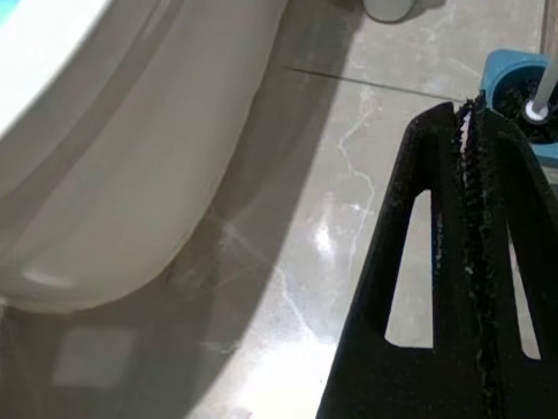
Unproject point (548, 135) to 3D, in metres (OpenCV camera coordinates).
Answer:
(0.212, -0.059, 0.566)

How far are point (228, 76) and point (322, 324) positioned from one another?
243mm

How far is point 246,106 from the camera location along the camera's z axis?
0.77 meters

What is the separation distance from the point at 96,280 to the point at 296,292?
6.94 inches

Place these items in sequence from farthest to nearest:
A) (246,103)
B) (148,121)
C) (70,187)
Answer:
(246,103)
(148,121)
(70,187)

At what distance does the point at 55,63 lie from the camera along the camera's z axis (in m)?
0.36

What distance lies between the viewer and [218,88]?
0.68m

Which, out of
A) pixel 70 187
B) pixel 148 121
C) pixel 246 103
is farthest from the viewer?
pixel 246 103

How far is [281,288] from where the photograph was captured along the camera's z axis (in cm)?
70.6

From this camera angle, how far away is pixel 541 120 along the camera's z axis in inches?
22.52

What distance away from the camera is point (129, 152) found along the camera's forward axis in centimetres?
54.9

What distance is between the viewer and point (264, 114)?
0.77m

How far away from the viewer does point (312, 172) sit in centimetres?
74.7

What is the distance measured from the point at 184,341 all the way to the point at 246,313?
0.197 ft

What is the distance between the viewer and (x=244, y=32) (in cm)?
70.3

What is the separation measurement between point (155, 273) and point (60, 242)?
160 millimetres

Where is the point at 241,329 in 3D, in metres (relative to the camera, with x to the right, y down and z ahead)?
(-0.034, 0.109, 0.695)

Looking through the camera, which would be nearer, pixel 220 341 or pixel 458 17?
pixel 220 341

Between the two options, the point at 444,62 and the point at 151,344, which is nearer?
the point at 151,344

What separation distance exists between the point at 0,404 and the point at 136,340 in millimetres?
126

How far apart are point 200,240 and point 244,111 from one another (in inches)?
5.41

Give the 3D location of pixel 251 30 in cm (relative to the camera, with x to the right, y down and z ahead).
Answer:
(-2.7, -17.5, 72.5)

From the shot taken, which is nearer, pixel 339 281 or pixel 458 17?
pixel 339 281
